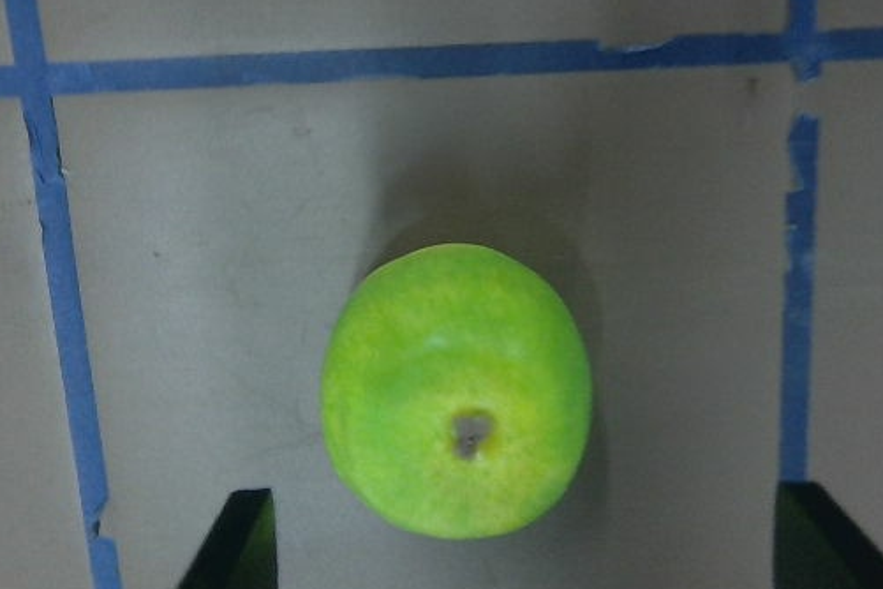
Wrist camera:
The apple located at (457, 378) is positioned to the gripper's left.
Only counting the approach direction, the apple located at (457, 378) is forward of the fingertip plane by 0.04 m.
